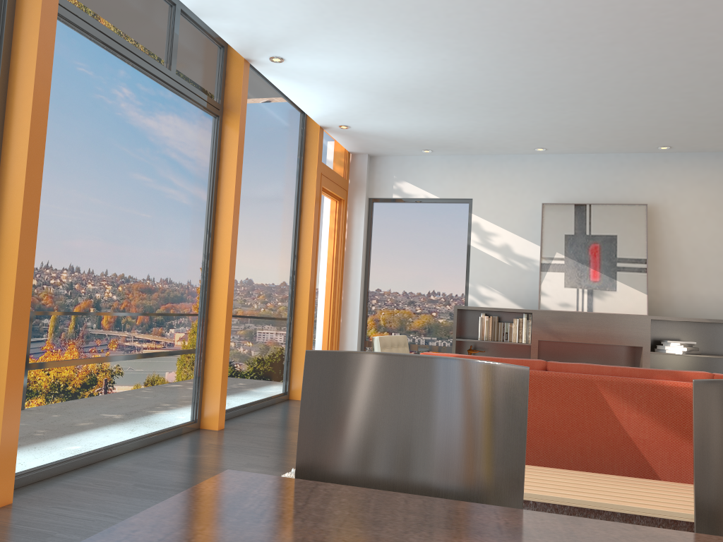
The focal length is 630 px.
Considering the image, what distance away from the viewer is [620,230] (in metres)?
7.45

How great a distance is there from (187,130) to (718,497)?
14.8 ft

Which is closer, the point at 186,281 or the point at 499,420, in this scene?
the point at 499,420

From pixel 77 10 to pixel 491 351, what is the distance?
5845 mm

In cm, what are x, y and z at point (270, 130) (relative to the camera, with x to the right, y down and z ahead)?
(-93, -138, 639)

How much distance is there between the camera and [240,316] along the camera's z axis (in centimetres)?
589

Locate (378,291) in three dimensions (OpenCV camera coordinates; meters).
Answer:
(0.23, 0.35, 8.45)

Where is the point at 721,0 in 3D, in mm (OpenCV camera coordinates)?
(2292, -1687, 3982)

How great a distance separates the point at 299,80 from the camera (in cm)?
583

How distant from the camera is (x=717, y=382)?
3.92 feet

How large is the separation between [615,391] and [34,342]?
10.1ft

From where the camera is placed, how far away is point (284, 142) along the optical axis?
677 centimetres

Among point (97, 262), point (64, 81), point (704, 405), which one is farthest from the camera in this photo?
point (97, 262)

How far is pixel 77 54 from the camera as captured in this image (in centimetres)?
372

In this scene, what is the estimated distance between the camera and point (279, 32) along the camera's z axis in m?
4.81

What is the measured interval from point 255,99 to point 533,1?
2.89m

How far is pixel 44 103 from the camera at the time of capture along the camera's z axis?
3.24 meters

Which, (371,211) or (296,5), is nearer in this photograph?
(296,5)

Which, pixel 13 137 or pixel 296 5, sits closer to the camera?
pixel 13 137

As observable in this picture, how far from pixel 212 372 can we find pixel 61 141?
7.58 feet

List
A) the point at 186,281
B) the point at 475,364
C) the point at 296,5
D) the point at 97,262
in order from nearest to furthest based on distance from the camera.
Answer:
the point at 475,364 → the point at 97,262 → the point at 296,5 → the point at 186,281

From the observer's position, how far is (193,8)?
14.8 feet

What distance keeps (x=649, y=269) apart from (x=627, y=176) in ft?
3.82
